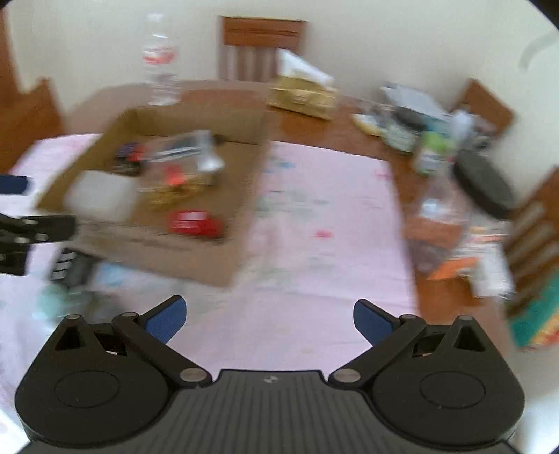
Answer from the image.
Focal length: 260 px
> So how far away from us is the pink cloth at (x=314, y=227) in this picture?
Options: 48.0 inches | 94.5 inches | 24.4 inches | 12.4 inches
12.4 inches
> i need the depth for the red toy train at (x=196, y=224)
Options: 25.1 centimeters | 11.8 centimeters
25.1 centimeters
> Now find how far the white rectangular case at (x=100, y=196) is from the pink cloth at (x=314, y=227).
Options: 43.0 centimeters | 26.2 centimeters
26.2 centimeters
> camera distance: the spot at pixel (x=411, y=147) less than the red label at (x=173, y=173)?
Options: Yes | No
No
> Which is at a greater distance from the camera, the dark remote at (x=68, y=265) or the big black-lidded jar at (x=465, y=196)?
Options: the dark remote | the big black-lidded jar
the dark remote
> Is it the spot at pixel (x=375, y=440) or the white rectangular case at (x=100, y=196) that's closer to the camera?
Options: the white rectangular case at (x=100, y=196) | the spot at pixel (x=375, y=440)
the spot at pixel (x=375, y=440)
